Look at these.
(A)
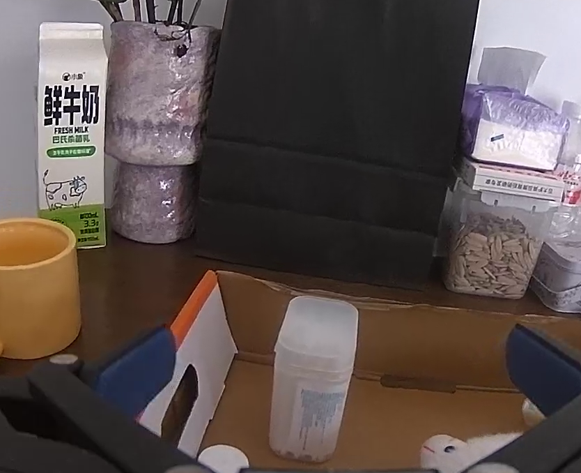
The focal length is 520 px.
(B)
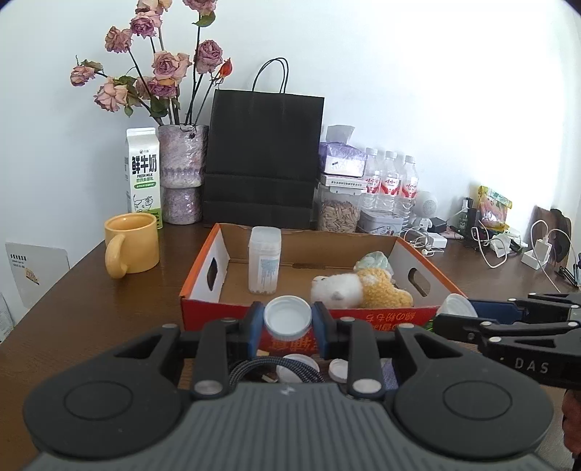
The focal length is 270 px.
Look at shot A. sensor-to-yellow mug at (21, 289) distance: 32.5 cm
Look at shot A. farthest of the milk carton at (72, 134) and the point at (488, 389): The milk carton at (72, 134)
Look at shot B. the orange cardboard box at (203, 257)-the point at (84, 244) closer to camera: The orange cardboard box at (203, 257)
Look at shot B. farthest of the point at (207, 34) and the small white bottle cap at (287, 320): The point at (207, 34)
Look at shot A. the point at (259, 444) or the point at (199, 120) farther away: The point at (199, 120)
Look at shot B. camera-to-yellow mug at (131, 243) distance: 37.3 cm
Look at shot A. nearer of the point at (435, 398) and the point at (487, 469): The point at (487, 469)
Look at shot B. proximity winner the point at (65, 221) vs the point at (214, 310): The point at (214, 310)
